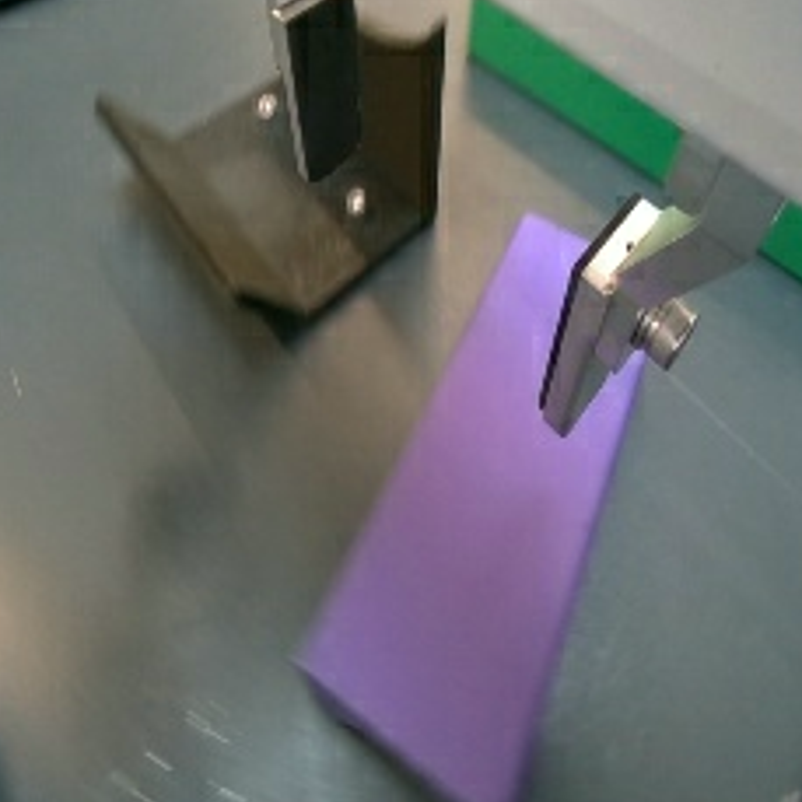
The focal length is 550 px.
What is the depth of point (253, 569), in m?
0.187
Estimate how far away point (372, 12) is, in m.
0.354
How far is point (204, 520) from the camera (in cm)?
19.5
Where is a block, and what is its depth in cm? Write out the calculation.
Position in the image: (439, 635)
Opposite edges: (399, 463), (584, 555)
Apparent span = sqrt((584 - 399)^2 + (555 - 463)^2) = 207 px
Actual span: about 5.7 cm
Distance = focal length * actual span / apparent span = 550 * 5.7 / 207 = 15.1 cm
